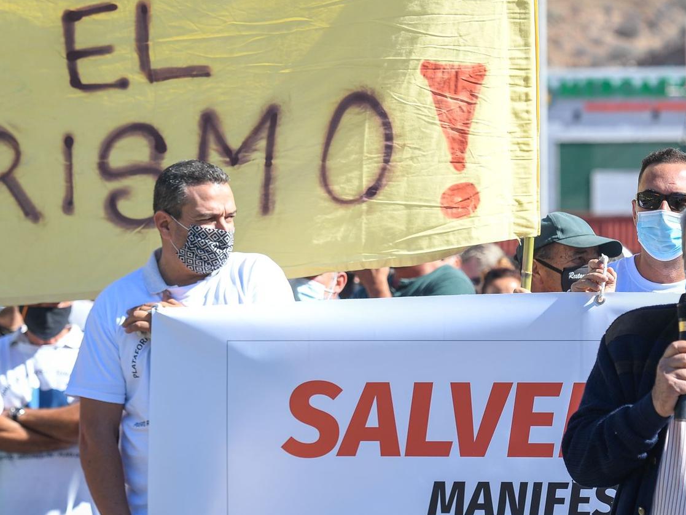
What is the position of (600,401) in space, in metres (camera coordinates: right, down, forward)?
(0.54, 0.30, 6.45)

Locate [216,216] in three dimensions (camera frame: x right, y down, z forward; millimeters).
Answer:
(-337, -110, 8146)

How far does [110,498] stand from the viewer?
8044mm

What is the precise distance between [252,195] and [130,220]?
0.44 meters

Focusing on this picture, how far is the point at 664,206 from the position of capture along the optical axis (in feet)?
28.6

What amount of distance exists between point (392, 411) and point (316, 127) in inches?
67.7

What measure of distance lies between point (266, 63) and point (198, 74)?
258 mm

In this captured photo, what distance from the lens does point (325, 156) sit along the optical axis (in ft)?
31.3

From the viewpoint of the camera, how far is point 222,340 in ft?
26.8

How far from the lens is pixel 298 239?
9.54 meters

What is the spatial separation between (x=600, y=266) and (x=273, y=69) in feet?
6.98

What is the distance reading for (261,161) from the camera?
381 inches

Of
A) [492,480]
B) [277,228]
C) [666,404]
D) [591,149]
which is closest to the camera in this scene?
[666,404]

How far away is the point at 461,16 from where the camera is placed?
30.9 ft

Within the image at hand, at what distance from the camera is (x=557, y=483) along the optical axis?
8026 mm

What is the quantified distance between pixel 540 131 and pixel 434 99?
356 mm

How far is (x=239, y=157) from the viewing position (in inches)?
383

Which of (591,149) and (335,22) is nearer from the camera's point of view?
(335,22)

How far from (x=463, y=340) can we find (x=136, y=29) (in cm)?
241

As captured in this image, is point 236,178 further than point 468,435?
Yes

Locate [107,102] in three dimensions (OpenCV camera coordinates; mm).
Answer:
(-772, -506, 10006)

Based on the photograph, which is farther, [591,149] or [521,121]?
[591,149]

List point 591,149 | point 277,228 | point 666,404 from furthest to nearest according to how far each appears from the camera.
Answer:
point 591,149 → point 277,228 → point 666,404
